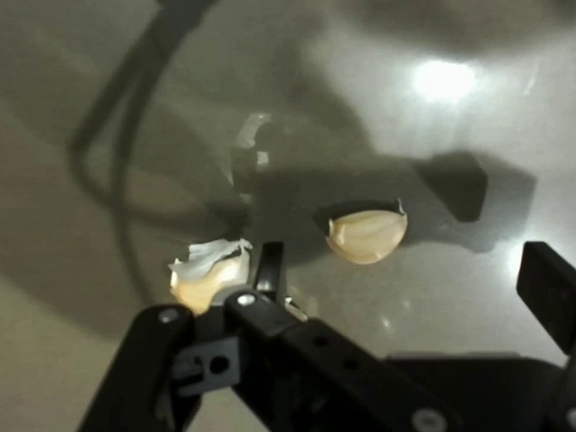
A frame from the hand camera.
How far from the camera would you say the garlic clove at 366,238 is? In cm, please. About 16.7 centimetres.
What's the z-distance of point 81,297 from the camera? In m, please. Roughly 0.194 metres.
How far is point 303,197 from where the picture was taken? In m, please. I'd estimate 0.170 metres.
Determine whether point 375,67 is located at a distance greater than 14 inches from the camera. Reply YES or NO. NO
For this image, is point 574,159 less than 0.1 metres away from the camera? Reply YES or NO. NO
